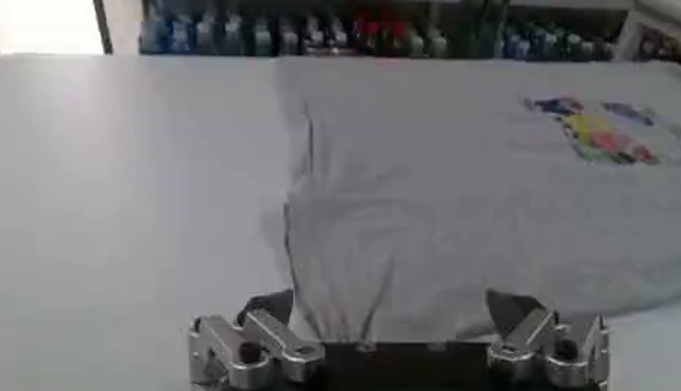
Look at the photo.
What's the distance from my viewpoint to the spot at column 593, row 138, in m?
0.450 meters

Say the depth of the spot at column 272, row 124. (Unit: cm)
43.2 centimeters

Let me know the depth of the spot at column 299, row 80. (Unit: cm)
51.3 centimeters

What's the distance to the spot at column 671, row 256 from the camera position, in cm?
31.5 centimeters

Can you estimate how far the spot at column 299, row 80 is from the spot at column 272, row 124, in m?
0.102 meters

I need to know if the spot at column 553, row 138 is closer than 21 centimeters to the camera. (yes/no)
no

